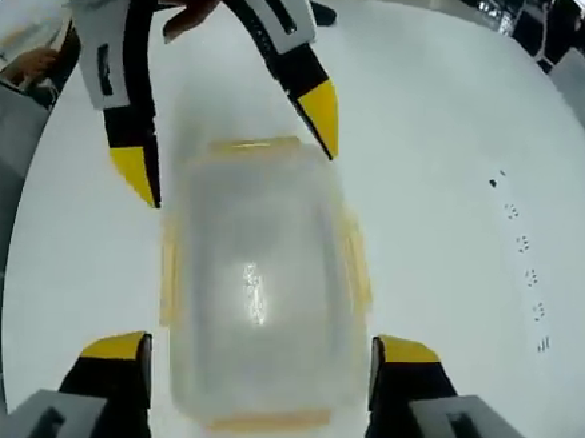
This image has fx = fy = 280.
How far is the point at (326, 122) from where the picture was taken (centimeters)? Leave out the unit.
14.5
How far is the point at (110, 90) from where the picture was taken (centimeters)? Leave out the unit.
11.5
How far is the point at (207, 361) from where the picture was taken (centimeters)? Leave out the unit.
19.3
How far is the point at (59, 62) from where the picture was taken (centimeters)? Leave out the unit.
50.3
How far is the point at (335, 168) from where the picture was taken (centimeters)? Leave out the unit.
27.4
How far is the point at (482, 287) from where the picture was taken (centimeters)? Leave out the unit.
23.4
